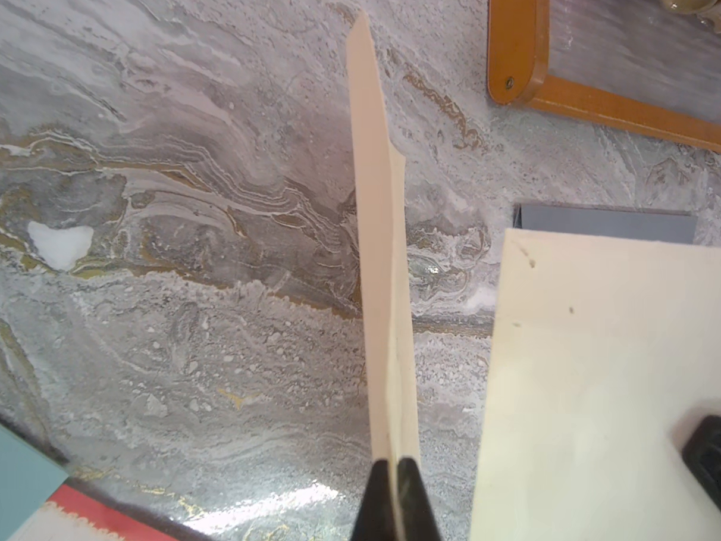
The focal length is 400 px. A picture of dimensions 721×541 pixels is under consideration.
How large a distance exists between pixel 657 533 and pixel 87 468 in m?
0.215

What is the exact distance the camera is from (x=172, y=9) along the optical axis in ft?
0.593

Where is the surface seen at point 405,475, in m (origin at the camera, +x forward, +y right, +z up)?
(0.088, 0.010, -0.041)

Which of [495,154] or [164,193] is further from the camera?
[495,154]

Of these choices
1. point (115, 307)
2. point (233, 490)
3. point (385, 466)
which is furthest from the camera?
point (233, 490)

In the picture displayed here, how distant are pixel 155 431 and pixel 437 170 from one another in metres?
0.192

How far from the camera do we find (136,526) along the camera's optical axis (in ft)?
0.617

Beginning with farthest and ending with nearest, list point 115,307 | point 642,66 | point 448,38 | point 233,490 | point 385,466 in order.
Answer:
point 642,66 → point 448,38 → point 233,490 → point 115,307 → point 385,466

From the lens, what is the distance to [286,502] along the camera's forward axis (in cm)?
21.8

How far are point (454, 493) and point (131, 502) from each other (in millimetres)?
179

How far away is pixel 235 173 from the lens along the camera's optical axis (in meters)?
0.196

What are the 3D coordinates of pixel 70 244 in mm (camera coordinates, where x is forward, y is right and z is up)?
(175, -118, 11)

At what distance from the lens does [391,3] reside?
219mm

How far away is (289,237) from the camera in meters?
0.209

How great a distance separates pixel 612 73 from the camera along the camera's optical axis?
28.8 centimetres

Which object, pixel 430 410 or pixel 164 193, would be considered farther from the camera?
pixel 430 410

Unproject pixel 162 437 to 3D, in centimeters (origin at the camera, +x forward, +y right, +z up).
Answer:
(19.4, -8.8, -7.0)

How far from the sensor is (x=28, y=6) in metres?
0.164

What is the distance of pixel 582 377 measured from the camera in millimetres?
122

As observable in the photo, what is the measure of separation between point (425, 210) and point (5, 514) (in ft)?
0.733

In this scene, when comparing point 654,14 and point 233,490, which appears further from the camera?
point 654,14

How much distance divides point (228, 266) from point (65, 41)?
106 mm

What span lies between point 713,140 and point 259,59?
372mm
